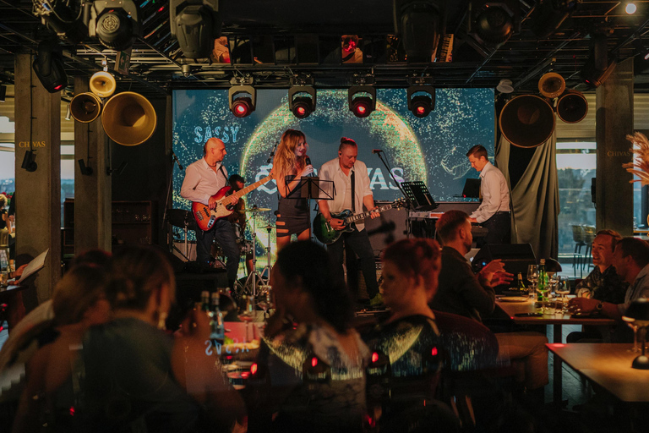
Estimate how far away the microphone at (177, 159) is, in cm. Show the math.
Opposite edges: (171, 151), (182, 170)
Actual size across the view ≈ 38.9 cm
Apparent size = √((182 - 171)² + (170 - 151)²) = 22 px
Focal length ≈ 560 px
Depth = focal length × actual size / apparent size = 560 × 38.9 / 22 = 990.2 cm
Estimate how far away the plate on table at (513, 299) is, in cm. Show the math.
Opposite edges: (498, 299), (529, 299)
Actual size across the view ≈ 23.5 cm
Apparent size = 529 - 498 = 31 px
Depth = focal length × actual size / apparent size = 560 × 23.5 / 31 = 424.5 cm
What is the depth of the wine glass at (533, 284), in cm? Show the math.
Opposite edges: (532, 264), (532, 300)
Actual size across the view ≈ 27.6 cm
Apparent size = 300 - 264 = 36 px
Depth = focal length × actual size / apparent size = 560 × 27.6 / 36 = 429.3 cm
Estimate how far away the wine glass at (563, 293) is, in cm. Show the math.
Opposite edges: (566, 277), (561, 311)
Actual size across the view ≈ 23.9 cm
Apparent size = √((566 - 561)² + (311 - 277)²) = 34 px
Depth = focal length × actual size / apparent size = 560 × 23.9 / 34 = 393.6 cm
